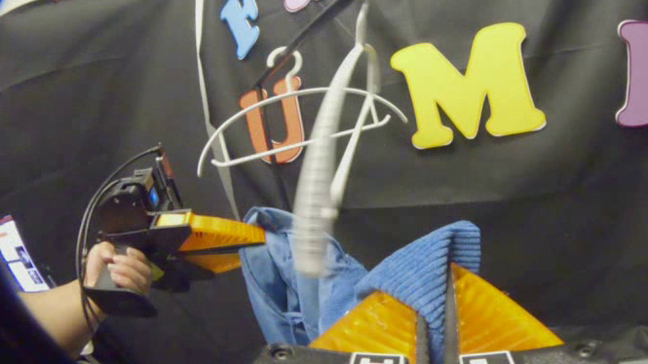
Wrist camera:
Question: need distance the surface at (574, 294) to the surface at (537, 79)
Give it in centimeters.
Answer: approx. 73 cm

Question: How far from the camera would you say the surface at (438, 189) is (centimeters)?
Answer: approx. 78 cm

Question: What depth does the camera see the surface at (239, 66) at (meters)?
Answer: approx. 1.14 m

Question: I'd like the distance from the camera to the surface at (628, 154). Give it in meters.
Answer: approx. 0.46 m

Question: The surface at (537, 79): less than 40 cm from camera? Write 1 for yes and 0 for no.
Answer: 0

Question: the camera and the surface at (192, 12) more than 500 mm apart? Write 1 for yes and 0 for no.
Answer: 1

